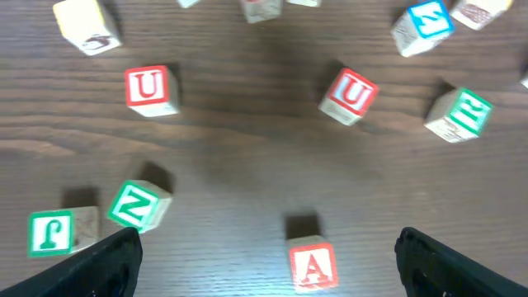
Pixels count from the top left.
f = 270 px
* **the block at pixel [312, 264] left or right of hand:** right
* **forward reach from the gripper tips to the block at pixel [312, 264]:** 6.2 centimeters
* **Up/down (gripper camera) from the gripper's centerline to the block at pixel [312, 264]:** down
